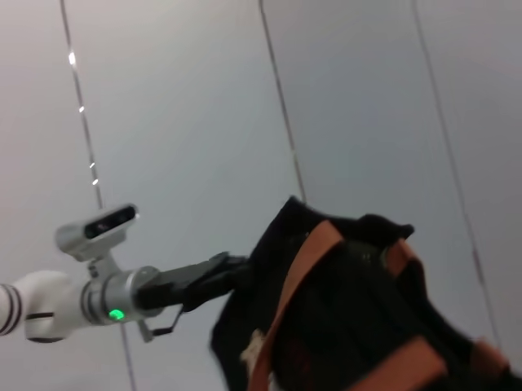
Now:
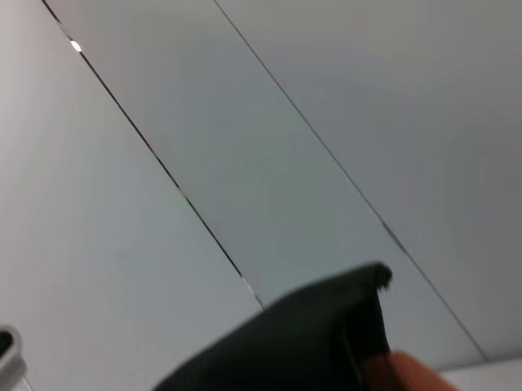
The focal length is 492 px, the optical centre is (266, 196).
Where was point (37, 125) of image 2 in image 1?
[189, 27]
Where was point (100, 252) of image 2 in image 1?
[203, 161]
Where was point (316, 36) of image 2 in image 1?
[490, 41]
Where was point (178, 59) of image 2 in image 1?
[340, 13]
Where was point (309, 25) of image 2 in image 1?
[487, 28]
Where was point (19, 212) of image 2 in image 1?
[150, 100]
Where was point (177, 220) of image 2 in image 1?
[276, 159]
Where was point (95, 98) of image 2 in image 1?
[246, 19]
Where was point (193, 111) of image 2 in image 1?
[334, 66]
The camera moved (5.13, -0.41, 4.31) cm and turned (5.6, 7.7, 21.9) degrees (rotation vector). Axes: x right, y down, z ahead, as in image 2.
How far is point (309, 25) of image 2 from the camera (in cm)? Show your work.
Match in image 1: (487, 28)
Lens distortion: small
Corrected for the turn = (487, 28) rotated by (-5.6, -7.7, -21.9) degrees = (344, 32)
Shift in x = 344 - 309 = 35 px
Pixels from centre = 344 - 266 = 78 px
Depth = (focal length * move right - pixels from centre * move ahead) / shift = (492 * 5.13 - 78 * 4.31) / 35 = (2523.96 - 336.18) / 35 = 2187.78 / 35 = 62.5 cm
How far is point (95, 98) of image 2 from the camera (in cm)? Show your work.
Match in image 1: (246, 19)
Lens distortion: small
Corrected for the turn = (246, 19) rotated by (-5.6, -7.7, -21.9) degrees = (126, 100)
Shift in x = 126 - 95 = 31 px
Pixels from centre = 126 - 266 = -140 px
Depth = (focal length * move right - pixels from centre * move ahead) / shift = (492 * 5.13 - (-140) * 4.31) / 31 = (2523.96 - (-603.4)) / 31 = 3127.36 / 31 = 100.9 cm
